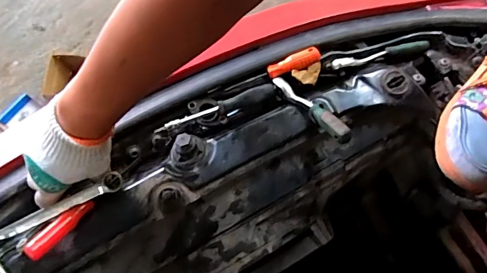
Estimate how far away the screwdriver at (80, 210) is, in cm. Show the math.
Opposite edges: (31, 260), (162, 167)
True span across the view ≈ 20.3 cm
Span in pixels = sqrt((162 - 31)^2 + (260 - 167)^2) = 161 px
Focal length ≈ 420 px
Distance from the camera = focal length * true span / span in pixels = 420 * 20.3 / 161 = 53.0 cm
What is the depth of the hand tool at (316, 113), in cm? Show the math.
Opposite edges: (277, 77), (349, 139)
True span across the view ≈ 12.9 cm
Span in pixels = sqrt((349 - 277)^2 + (139 - 77)^2) = 95 px
Distance from the camera = focal length * true span / span in pixels = 420 * 12.9 / 95 = 57.0 cm
